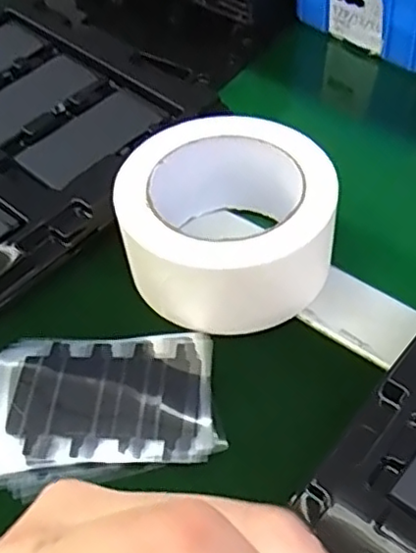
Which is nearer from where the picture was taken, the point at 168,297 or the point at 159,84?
the point at 168,297

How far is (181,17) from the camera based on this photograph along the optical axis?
1.897 ft

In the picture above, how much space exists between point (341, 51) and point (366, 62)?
0.024 m

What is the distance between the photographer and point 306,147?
354 millimetres

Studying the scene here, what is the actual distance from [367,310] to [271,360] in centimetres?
6.2

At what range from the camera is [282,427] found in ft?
1.017

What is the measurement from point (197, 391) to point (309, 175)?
0.410 ft

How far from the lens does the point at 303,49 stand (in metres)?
0.582

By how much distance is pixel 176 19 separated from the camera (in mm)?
580

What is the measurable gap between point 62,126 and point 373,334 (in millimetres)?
245

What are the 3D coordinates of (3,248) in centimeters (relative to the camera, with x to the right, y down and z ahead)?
(-11.3, -1.3, 37.7)

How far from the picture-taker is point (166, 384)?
0.317m

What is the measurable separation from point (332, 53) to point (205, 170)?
0.236m

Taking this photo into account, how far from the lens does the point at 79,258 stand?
1.277 feet

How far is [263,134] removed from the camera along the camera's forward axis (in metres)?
0.369

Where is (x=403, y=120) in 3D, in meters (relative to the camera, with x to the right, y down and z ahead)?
(0.162, -0.126, 0.547)

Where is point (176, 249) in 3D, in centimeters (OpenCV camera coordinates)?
(-1.5, -1.1, 32.1)

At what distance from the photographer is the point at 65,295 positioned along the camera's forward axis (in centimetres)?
38.5
